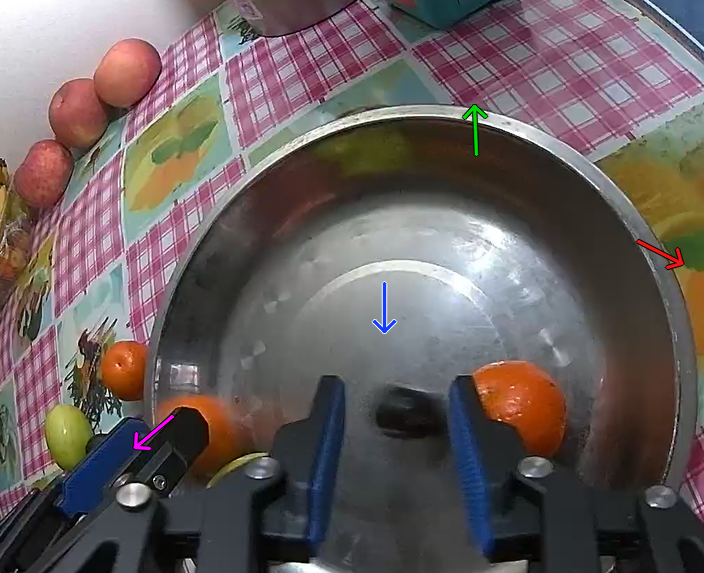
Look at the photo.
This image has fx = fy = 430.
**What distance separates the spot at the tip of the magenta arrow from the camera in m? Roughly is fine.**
Roughly 0.17 m.

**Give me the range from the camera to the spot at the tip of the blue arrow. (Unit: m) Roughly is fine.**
Roughly 0.18 m.

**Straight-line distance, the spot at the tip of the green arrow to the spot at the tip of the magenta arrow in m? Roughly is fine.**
Roughly 0.23 m.

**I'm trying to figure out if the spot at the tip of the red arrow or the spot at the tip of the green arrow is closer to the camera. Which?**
The spot at the tip of the red arrow.

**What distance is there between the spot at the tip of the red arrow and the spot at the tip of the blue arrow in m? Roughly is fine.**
Roughly 0.13 m.

